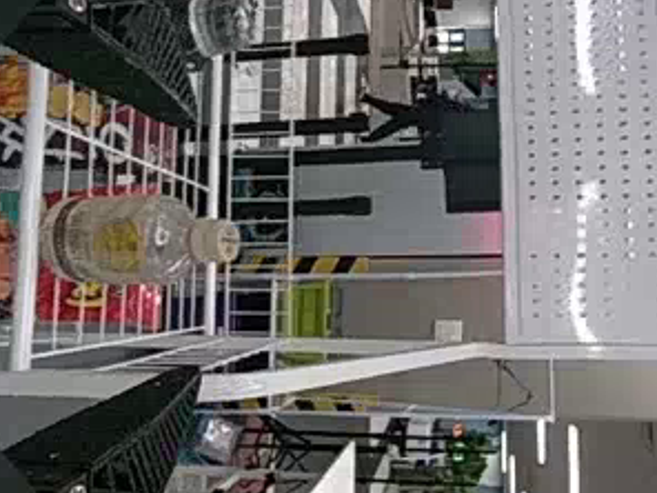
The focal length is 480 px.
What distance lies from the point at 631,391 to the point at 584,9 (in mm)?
1860

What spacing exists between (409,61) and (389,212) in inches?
233.32

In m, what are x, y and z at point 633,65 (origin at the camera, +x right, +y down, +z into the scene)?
(0.343, -0.204, 0.500)

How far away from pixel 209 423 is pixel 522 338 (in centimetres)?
194.6

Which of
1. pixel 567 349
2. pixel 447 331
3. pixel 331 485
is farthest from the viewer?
pixel 447 331

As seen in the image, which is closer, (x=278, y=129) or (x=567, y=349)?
(x=567, y=349)

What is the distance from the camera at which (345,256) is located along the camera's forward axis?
2221 millimetres

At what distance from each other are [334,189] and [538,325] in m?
1.94

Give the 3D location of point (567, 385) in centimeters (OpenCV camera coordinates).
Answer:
(100.5, 58.7, 191.9)

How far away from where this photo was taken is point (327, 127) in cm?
181.1

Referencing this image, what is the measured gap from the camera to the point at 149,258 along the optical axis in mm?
328

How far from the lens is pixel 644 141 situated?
1.587 ft

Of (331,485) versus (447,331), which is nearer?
(331,485)

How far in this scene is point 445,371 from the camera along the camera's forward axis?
2.07 meters

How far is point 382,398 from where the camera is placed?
2.11 m

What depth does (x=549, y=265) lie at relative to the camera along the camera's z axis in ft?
1.62

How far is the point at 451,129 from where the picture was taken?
57.83 inches
